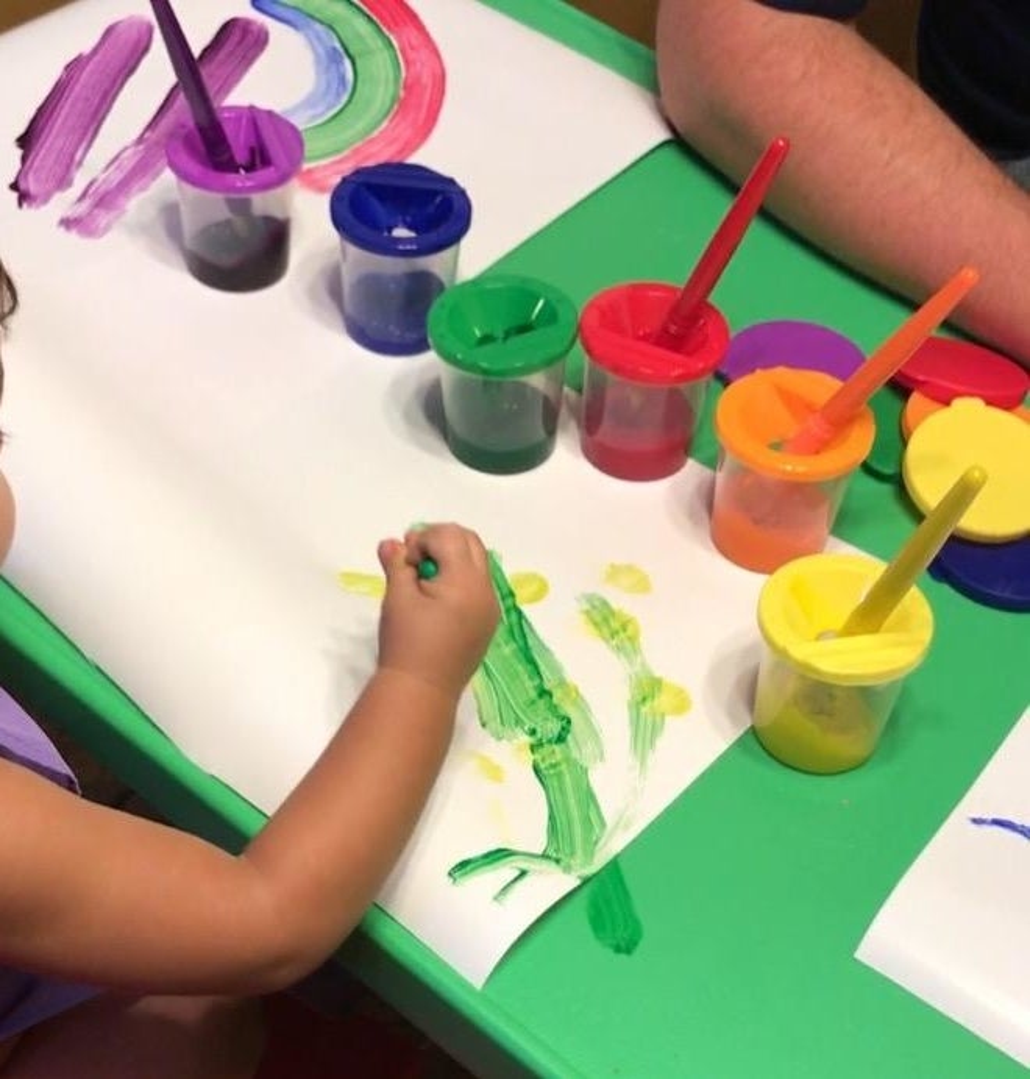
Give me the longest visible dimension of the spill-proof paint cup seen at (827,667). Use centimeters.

Around 9.5 cm.

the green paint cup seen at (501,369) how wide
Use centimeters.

Around 6.0 cm.

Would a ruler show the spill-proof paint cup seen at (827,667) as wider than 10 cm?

No.

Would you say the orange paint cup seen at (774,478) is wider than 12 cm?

No.

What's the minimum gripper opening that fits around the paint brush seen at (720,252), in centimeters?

Around 1.2 cm.

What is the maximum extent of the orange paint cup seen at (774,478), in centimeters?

Around 9.7 cm.

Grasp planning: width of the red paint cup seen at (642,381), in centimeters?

Around 6.0 cm.

